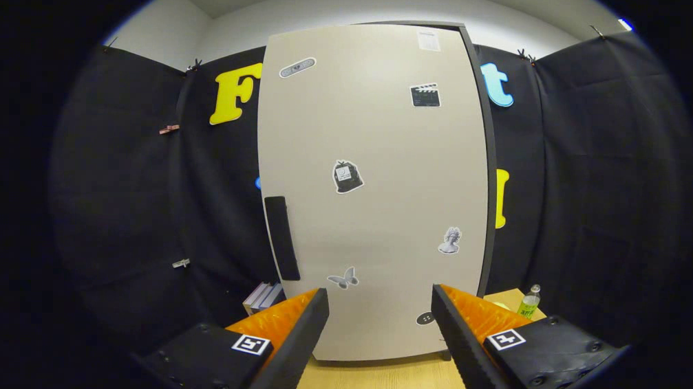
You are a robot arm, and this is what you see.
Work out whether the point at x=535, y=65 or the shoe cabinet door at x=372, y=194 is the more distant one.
The point at x=535, y=65
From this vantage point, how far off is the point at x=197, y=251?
76.7 cm
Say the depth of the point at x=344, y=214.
29.9 cm
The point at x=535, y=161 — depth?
70.5 cm
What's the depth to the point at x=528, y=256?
74.6 cm
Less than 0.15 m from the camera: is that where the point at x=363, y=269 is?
No
